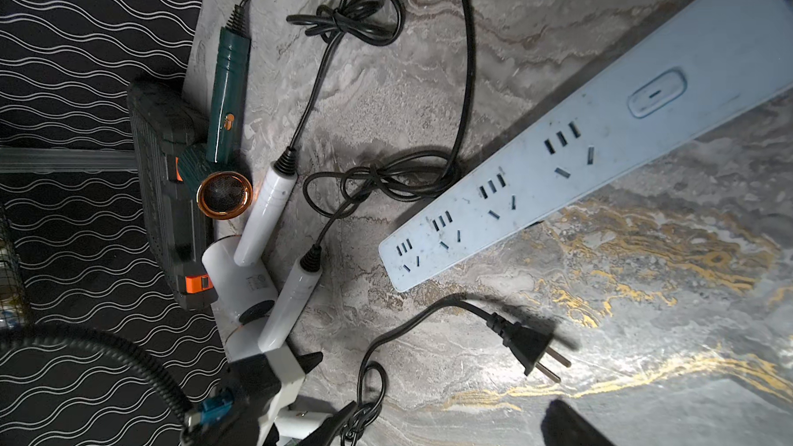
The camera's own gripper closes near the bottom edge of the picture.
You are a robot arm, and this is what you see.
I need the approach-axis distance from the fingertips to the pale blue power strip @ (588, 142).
8.6 centimetres.

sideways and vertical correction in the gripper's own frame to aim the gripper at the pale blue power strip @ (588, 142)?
Right by 8.7 centimetres, then up by 6.8 centimetres.

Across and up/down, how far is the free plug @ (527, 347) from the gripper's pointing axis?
Right by 8.2 centimetres, then down by 5.4 centimetres.

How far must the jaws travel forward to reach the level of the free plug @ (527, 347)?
8.8 centimetres.

